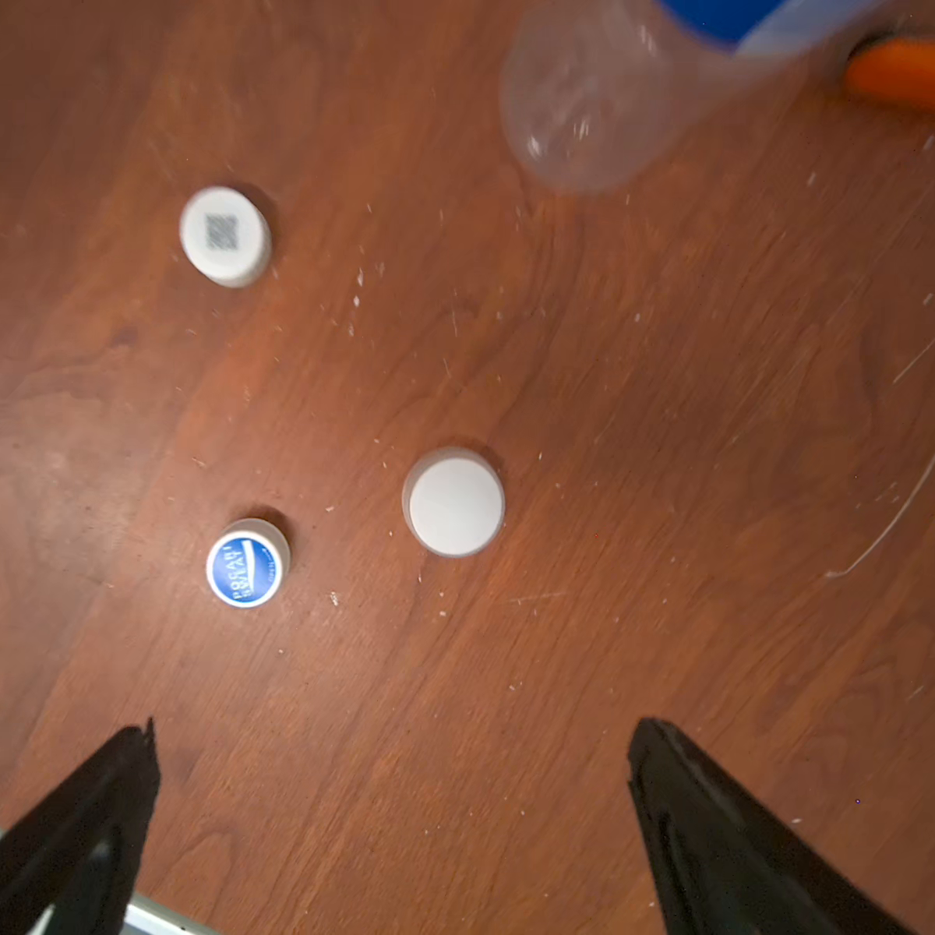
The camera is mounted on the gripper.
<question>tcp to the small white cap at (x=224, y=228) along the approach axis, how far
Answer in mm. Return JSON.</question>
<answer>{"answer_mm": 142}</answer>
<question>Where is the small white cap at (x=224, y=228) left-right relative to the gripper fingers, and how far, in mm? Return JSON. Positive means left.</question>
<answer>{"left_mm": 65}</answer>
